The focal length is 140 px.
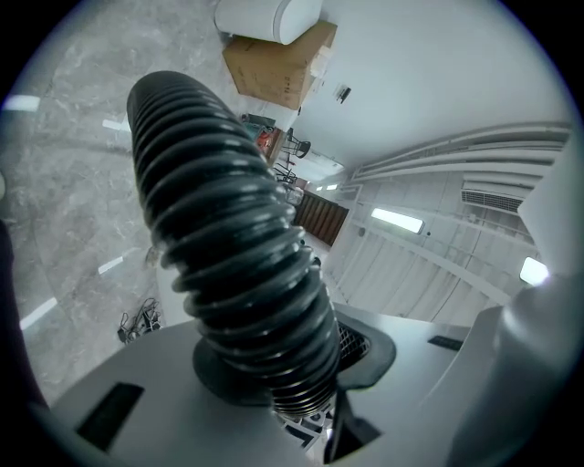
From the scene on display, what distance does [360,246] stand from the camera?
282.5 centimetres

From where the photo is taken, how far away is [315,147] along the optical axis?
372.3cm

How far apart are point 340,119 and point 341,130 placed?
383 millimetres

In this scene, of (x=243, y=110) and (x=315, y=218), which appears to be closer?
(x=243, y=110)

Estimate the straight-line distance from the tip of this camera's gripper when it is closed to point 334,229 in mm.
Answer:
4392

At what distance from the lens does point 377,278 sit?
2.23 m

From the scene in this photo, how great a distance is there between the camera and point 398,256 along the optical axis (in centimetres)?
194.7

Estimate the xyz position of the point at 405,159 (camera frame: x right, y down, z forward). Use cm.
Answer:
(214.2, -142.3, 195.2)

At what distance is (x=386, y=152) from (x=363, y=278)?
8.871 feet

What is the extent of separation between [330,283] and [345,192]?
295.7cm

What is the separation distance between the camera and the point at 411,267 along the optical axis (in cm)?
164.0

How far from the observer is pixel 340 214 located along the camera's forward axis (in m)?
4.14

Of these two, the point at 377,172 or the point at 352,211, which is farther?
the point at 352,211

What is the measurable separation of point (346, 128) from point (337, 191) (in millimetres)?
3026

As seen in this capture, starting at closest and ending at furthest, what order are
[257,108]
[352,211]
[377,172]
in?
[257,108], [377,172], [352,211]

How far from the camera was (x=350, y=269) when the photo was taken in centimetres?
311.5

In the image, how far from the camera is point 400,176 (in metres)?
2.38

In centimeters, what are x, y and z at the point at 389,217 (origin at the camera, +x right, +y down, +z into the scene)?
(164.3, -29.4, 202.4)

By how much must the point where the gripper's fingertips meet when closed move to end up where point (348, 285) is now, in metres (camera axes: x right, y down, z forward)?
(1.322, 1.136, 2.872)

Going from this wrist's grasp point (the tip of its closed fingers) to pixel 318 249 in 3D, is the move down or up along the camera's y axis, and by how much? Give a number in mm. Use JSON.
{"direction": "down", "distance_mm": 376}

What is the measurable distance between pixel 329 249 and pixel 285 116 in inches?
142.77

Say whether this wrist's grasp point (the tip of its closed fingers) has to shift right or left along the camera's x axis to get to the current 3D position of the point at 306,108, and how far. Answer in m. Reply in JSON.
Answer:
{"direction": "right", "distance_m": 0.279}

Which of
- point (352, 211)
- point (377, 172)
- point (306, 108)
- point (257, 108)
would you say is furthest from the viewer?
point (352, 211)

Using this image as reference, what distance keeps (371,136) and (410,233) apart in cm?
190.4

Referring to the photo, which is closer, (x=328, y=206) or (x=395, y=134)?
(x=395, y=134)

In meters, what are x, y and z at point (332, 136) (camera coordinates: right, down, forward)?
(0.965, -2.295, 2.739)

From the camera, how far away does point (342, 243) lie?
12.042 feet
